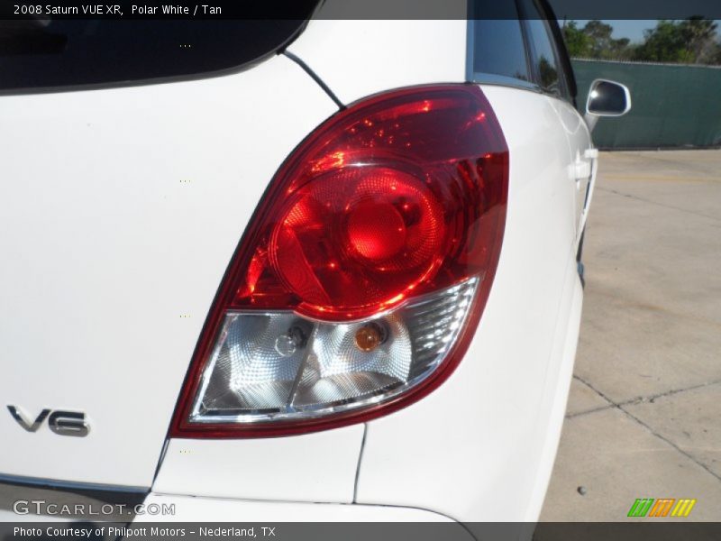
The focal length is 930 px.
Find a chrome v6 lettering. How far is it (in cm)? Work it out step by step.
Pixel: (53, 421)
Edges: (10, 414), (89, 426)
Apparent span = √((89 − 10)² + (426 − 414)²) = 80 px
Physical span ≈ 8.8 cm
Depth = focal length × physical span ÷ apparent span = 930 × 8.8 ÷ 80 = 102.3 cm
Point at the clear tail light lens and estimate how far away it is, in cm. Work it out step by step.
Pixel: (355, 269)
Edges: (228, 436), (485, 98)
Apparent span = √((485 − 228)² + (436 − 98)²) = 425 px
Physical span ≈ 45.8 cm
Depth = focal length × physical span ÷ apparent span = 930 × 45.8 ÷ 425 = 100.2 cm
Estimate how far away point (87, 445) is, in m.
1.022
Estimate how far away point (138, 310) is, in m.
0.977
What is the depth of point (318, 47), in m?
0.991
